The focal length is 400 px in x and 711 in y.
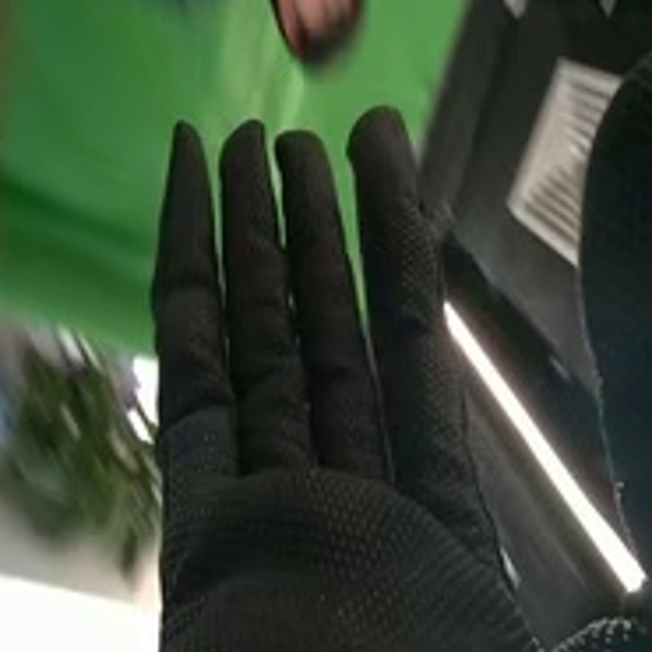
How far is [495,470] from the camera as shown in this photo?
182.5 cm

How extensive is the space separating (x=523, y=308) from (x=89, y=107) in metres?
1.789

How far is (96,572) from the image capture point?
2.482 meters

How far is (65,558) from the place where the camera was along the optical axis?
240.7 centimetres

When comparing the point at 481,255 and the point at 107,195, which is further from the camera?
the point at 481,255

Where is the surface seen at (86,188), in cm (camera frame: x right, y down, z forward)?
(-73.5, -23.7, 117.3)

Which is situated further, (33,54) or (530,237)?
(530,237)

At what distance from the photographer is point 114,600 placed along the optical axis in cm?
254.9

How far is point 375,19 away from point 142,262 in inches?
33.44

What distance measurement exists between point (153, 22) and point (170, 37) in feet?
0.164

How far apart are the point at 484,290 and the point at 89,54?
179.5 centimetres

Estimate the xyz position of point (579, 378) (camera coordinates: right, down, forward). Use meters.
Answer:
(1.014, 0.118, 1.640)

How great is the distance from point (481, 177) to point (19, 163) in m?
2.002

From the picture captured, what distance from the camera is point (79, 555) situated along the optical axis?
2.433 m

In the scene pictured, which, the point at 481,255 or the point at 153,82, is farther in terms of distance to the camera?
the point at 481,255

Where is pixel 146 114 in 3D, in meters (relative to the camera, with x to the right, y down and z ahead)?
(-0.536, -0.354, 1.147)

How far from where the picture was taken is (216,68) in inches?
45.22

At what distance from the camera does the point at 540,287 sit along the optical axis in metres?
1.806

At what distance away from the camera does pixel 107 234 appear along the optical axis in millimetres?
1221

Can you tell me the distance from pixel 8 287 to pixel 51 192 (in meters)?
0.210

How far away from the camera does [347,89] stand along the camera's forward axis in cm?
123.1
